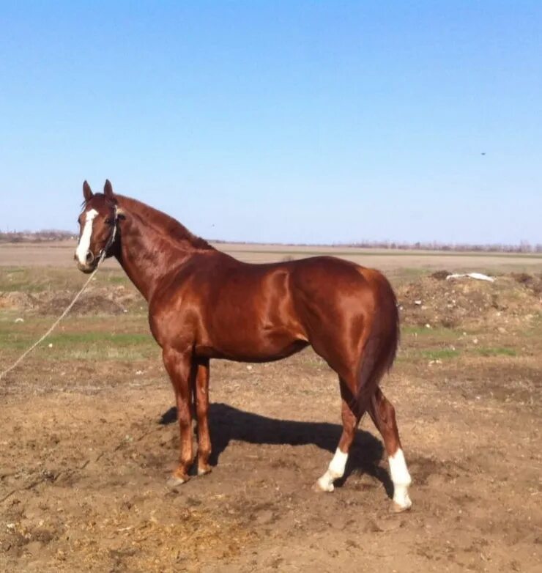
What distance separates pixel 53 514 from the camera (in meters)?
5.54

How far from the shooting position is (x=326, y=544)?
4836 millimetres

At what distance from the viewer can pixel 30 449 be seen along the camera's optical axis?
726 cm

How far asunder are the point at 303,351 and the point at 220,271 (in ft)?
26.9

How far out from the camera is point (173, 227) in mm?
6891

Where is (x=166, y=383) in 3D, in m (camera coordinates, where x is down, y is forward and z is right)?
(1.48, 10.62, -1.59)

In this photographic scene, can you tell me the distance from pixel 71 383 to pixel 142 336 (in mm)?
5270

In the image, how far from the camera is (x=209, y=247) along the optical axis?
22.8ft

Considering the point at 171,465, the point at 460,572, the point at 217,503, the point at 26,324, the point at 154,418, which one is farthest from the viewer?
the point at 26,324

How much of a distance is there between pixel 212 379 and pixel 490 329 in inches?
382

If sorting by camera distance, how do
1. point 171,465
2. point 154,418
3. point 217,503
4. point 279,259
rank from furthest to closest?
1. point 279,259
2. point 154,418
3. point 171,465
4. point 217,503

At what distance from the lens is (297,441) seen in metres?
7.63

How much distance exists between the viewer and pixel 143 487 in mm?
6160

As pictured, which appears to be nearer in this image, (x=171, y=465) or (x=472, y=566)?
(x=472, y=566)

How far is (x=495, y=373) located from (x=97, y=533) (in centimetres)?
842

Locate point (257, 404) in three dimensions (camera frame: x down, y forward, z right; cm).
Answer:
(157, 928, -18)

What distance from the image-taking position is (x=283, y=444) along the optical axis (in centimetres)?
748

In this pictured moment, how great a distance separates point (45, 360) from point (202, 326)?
23.8 ft

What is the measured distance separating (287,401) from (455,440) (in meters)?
2.58

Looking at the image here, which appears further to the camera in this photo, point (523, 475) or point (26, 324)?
point (26, 324)

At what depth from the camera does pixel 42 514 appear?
18.1 ft

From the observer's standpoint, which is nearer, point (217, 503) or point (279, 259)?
point (217, 503)

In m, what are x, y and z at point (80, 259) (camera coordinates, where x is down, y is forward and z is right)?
(-0.25, 6.30, -1.73)
